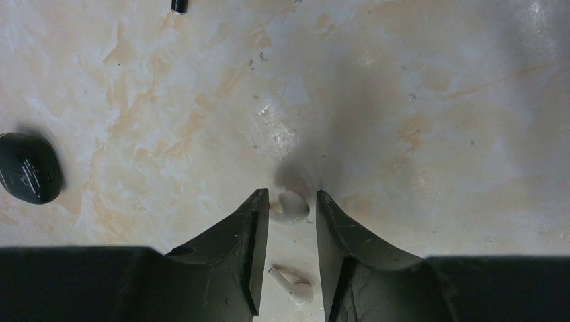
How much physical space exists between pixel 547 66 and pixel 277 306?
19.4 centimetres

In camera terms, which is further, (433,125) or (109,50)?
(109,50)

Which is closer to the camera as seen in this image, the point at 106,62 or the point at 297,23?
the point at 297,23

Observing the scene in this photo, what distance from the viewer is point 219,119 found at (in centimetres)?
15.4

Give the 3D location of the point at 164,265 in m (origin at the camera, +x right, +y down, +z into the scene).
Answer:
(-0.018, 0.015, 0.040)

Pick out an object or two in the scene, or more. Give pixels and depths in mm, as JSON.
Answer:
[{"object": "glossy black case", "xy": [28, 168], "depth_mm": 200}, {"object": "pale earbud", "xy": [290, 208], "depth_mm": 159}, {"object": "marble-patterned table", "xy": [437, 100], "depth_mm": 116}]

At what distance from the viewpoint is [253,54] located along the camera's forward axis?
0.13 m

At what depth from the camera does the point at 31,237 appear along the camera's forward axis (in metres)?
0.28

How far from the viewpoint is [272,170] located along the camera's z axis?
155 millimetres

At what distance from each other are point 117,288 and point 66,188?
0.25 meters

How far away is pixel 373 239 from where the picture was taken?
86 mm

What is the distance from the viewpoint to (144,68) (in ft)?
0.51

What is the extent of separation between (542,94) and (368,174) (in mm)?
71

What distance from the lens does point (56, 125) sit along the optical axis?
0.20 m

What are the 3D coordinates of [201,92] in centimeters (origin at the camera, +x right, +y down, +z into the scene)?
(-4.6, -3.5, 15.1)

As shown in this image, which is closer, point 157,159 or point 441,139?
point 441,139

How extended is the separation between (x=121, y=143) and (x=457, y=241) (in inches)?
7.89

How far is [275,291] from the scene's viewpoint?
195mm
